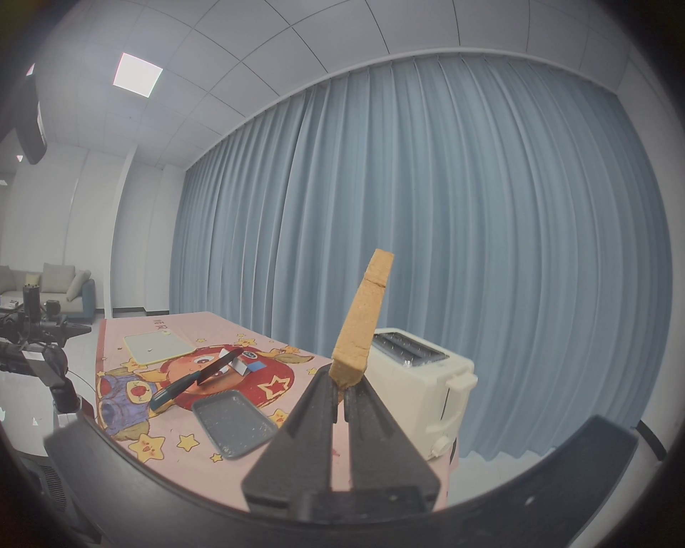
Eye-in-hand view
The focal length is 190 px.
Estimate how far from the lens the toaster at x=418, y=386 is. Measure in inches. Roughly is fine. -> 8in
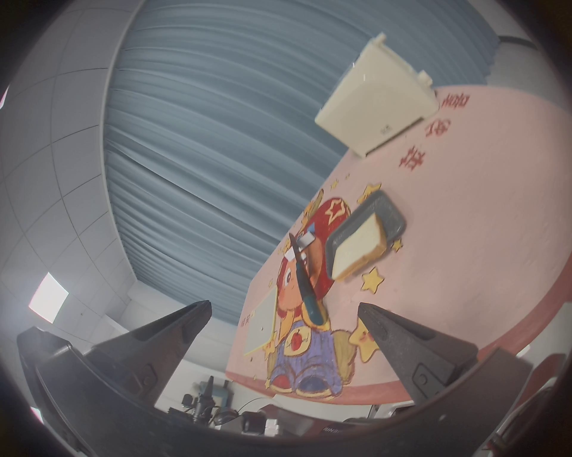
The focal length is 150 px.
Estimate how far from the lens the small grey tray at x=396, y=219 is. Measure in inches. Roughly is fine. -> 7in
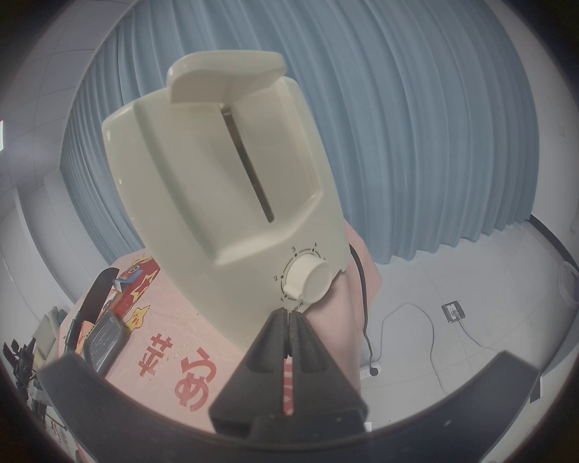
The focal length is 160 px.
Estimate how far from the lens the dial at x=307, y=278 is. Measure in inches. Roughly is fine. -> 3in
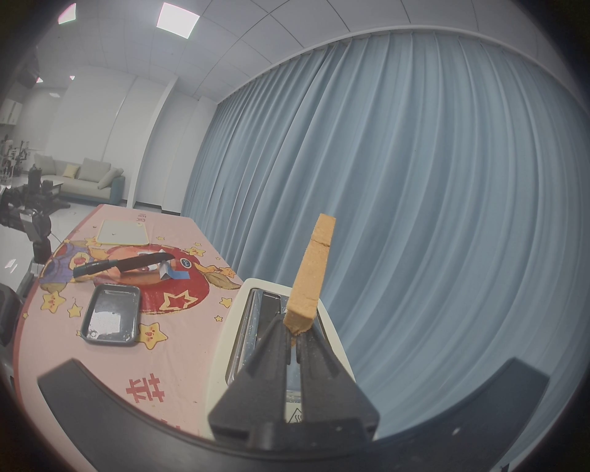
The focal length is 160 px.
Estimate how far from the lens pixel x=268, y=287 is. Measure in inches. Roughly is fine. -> 9in
